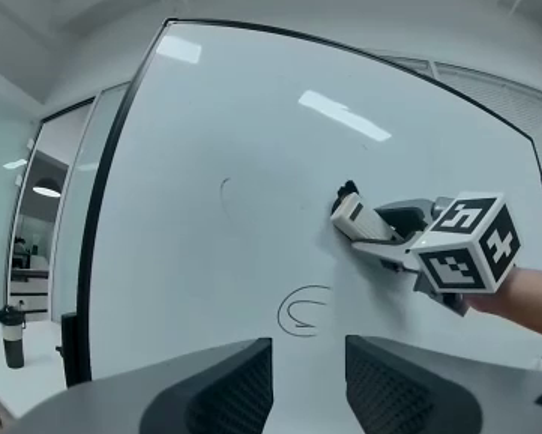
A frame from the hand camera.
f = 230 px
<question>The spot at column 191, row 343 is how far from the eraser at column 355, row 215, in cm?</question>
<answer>about 28.1cm</answer>
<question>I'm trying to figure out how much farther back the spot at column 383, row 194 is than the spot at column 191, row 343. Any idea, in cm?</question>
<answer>about 7.8cm</answer>
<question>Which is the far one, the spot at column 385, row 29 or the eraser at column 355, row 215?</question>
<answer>the spot at column 385, row 29</answer>
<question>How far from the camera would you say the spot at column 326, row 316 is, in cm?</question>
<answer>about 29.9cm</answer>
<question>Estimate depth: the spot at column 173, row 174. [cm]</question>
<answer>about 32.1cm</answer>
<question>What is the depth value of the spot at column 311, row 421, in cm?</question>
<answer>about 25.9cm</answer>
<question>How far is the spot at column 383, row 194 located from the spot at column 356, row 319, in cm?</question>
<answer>about 20.9cm</answer>
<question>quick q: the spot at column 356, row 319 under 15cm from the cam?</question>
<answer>no</answer>
